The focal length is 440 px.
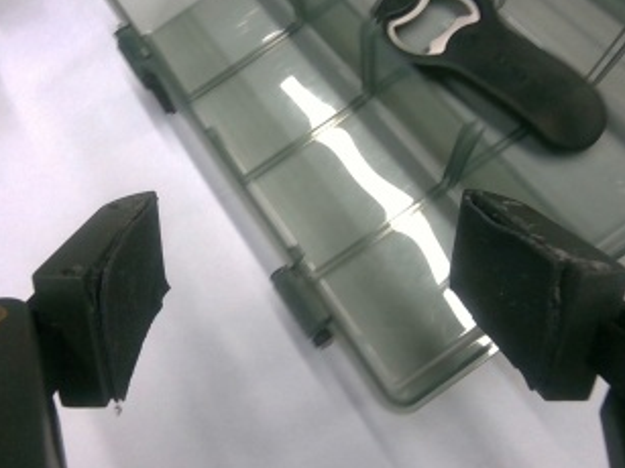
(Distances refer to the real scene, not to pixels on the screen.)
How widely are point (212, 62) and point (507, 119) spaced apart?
4.95 inches

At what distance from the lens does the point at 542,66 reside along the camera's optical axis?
0.547ft

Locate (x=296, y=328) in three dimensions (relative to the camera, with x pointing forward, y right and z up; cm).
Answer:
(16.2, -0.6, -3.4)

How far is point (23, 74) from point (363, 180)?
181 millimetres

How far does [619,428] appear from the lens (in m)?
0.07

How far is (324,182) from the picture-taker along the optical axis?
175 mm

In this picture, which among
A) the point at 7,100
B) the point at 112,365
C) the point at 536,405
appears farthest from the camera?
the point at 7,100

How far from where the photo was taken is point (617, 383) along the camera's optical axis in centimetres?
7.2

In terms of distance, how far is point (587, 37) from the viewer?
0.18m

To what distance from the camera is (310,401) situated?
154mm

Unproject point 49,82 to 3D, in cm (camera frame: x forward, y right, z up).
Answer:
(20.7, -13.0, 7.5)

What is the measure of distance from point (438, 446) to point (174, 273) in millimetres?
112

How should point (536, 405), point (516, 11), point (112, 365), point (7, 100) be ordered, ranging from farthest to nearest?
point (7, 100)
point (516, 11)
point (536, 405)
point (112, 365)

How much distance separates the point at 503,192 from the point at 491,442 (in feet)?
0.28

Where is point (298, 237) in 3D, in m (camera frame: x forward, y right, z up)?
(0.170, -0.006, -0.001)

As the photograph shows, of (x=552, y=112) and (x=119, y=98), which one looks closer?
(x=552, y=112)

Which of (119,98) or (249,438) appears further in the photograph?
(119,98)

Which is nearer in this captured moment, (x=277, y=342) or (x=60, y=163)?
(x=277, y=342)

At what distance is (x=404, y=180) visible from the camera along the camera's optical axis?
6.75 inches

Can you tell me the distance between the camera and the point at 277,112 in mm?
186

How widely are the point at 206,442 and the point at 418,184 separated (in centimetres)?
12.2

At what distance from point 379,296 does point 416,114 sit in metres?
0.07

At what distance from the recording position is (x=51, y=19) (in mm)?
219
